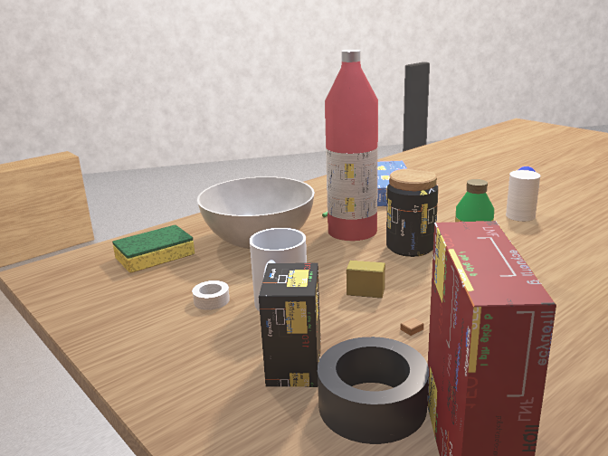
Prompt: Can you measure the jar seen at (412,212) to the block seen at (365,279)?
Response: approximately 15.5 centimetres

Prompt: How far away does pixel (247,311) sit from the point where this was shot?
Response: approximately 81.5 centimetres

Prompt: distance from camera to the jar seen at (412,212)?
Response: approximately 91.6 centimetres

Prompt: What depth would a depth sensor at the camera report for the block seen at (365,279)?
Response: approximately 82.7 centimetres

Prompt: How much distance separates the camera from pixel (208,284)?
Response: approximately 85.4 centimetres

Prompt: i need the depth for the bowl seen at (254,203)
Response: approximately 110.4 centimetres

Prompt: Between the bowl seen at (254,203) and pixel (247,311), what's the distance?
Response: approximately 33.0 centimetres

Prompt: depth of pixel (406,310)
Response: approximately 79.9 centimetres

